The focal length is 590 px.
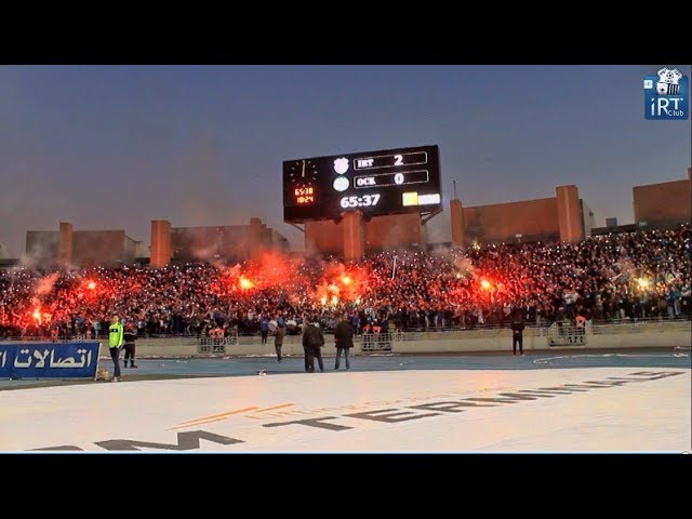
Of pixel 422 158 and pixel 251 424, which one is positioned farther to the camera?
pixel 422 158

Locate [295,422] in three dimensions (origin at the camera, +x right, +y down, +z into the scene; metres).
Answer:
(-0.57, 1.84, 6.68)

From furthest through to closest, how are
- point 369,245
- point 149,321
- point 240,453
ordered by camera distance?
point 369,245, point 149,321, point 240,453

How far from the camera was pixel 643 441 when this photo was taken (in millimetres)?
5219

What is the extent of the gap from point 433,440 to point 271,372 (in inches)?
424

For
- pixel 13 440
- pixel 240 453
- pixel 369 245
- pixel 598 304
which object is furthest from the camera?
pixel 369 245

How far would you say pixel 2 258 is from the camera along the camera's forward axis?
29.9 meters

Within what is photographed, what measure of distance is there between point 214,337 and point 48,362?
13657 millimetres

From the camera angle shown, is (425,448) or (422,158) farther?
(422,158)

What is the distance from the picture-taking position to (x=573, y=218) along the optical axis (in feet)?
103

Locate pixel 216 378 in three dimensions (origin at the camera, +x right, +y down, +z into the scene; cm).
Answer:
(-300, 277, 1375)

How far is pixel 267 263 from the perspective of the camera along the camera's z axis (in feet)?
118

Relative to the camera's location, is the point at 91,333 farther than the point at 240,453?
Yes

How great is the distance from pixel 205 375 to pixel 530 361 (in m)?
8.93

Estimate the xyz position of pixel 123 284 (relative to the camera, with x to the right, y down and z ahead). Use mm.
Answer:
(-11519, 1317, 30719)

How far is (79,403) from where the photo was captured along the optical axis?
8914 mm

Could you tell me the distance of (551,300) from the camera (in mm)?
24250

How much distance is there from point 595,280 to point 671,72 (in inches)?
751

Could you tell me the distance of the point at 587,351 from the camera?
795 inches

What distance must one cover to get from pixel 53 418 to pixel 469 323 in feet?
65.7

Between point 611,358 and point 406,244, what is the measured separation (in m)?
20.3

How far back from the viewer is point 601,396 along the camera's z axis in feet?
27.6

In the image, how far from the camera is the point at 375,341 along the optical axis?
25641 mm
